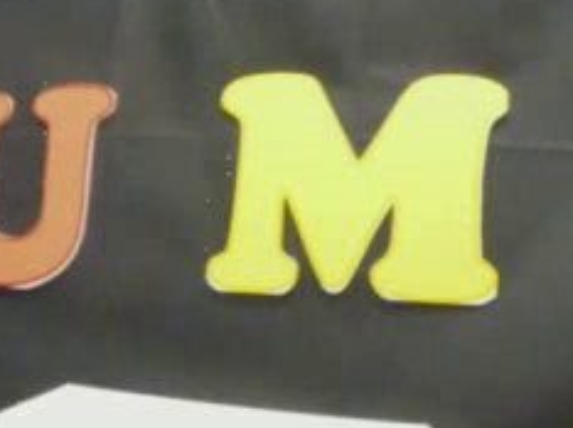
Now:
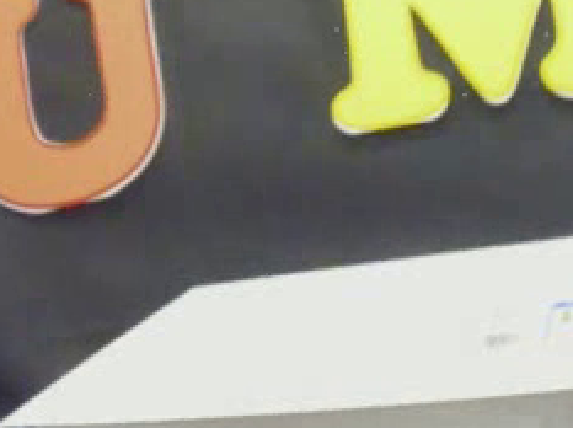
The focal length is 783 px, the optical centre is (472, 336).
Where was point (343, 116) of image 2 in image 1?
[214, 274]
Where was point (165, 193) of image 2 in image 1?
[71, 297]
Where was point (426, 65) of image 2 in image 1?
[285, 248]
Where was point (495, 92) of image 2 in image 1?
[332, 282]
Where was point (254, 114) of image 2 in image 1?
[150, 253]
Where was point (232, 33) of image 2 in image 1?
[148, 182]
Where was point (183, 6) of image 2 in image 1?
[117, 148]
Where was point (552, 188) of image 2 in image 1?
[358, 368]
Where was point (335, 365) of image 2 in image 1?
out of view
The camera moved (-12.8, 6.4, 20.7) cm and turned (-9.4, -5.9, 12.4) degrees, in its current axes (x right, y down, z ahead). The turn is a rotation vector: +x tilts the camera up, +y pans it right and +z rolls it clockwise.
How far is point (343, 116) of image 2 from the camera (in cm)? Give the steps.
In image 1: (214, 274)
Lens distortion: too large to triangulate
Depth by eye ≈ 75.2 cm
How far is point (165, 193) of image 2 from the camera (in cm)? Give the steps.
In image 1: (71, 297)
Lens distortion: too large to triangulate
Depth by eye ≈ 77.6 cm
